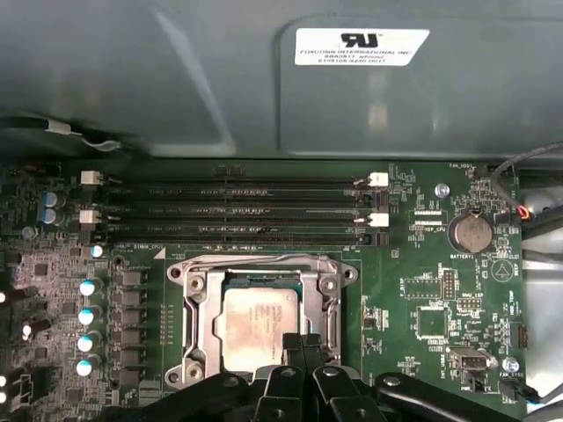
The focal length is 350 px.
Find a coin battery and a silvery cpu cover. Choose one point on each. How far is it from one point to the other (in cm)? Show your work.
Coin battery: at (471, 232), depth: about 18.5 cm
Silvery cpu cover: at (201, 321), depth: about 18.3 cm
Offset in the image plane: about 15.1 cm
Depth offset = 18.5 - 18.3 = 0.2 cm
Total distance = sqrt(offset in the image plane^2 + depth offset^2) = sqrt(15.1^2 + 0.2^2) = 15.1 cm
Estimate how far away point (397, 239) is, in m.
0.191
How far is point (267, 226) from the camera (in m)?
0.190
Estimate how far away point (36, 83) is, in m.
0.113
